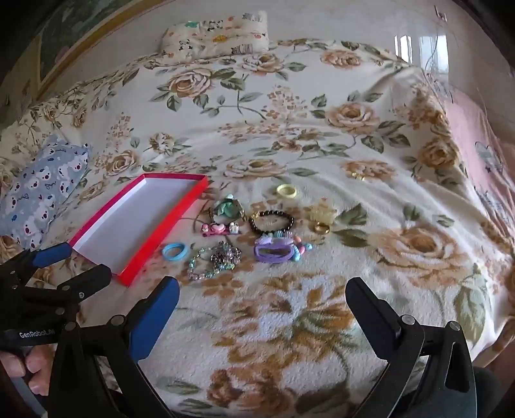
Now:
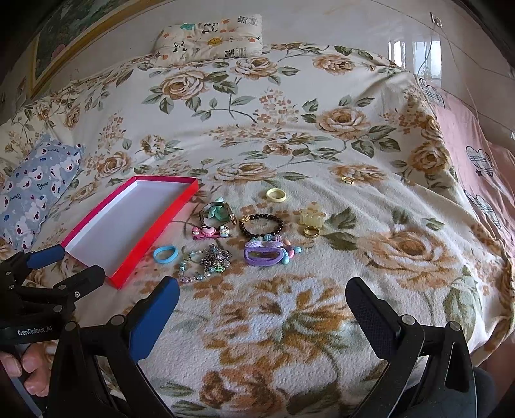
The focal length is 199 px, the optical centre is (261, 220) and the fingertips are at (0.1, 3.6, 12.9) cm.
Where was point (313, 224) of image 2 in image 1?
[324, 220]
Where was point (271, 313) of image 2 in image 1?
[281, 311]
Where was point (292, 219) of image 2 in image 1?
[303, 215]
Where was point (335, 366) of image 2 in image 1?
[345, 366]
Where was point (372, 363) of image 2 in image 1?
[382, 362]
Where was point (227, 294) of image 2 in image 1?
[236, 291]
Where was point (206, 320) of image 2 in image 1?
[215, 318]
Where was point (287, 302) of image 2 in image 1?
[297, 300]
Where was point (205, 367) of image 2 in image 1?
[213, 365]
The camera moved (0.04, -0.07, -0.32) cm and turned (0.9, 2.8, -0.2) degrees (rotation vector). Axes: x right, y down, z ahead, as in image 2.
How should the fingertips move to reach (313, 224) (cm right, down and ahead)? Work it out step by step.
In image 1: (324, 220)
Lens distortion: small
With the camera's turn undone = (324, 220) rotated by (-0.9, -2.8, 0.2) degrees = (313, 223)
Shift in y = 223 - 224 = -1 px, too small to triangulate
Estimated depth ≈ 28.3 cm
Right of the camera ≈ 7.7 cm
Down from the camera ≈ 0.6 cm
Offset = (right, down, depth) - fingertips = (7.7, 0.6, 28.3) - (0.1, 3.6, 12.9) = (7.6, -3.0, 15.4) cm
Between the fingers? no
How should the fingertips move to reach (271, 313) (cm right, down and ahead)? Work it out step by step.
In image 1: (281, 311)
Lens distortion: small
With the camera's turn undone = (281, 311) rotated by (-0.9, -2.8, 0.2) degrees = (271, 315)
Shift in y = 315 - 313 = 2 px, too small to triangulate
Estimated depth ≈ 17.9 cm
Right of the camera ≈ 1.0 cm
Down from the camera ≈ 9.1 cm
Offset = (right, down, depth) - fingertips = (1.0, 9.1, 17.9) - (0.1, 3.6, 12.9) = (0.9, 5.5, 5.0) cm
Between the fingers? no
